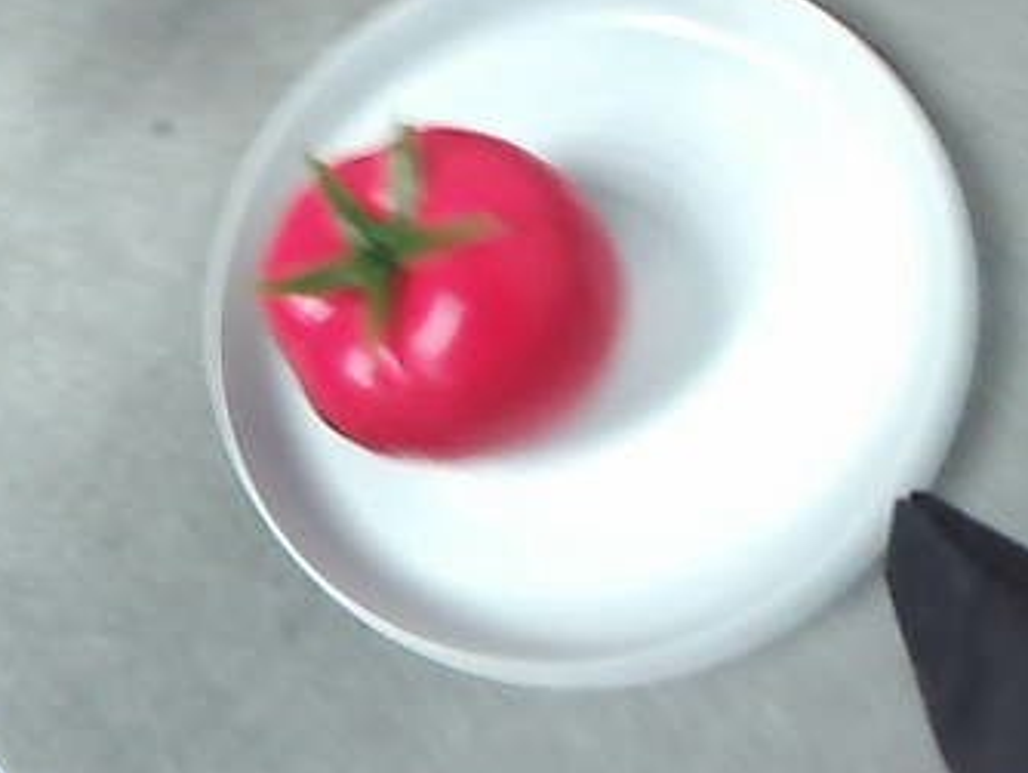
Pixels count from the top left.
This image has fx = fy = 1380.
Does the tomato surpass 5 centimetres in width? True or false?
True
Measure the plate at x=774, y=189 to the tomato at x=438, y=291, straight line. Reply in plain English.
It comes to 10.0 centimetres.
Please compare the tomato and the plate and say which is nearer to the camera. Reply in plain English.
Looks like the tomato.
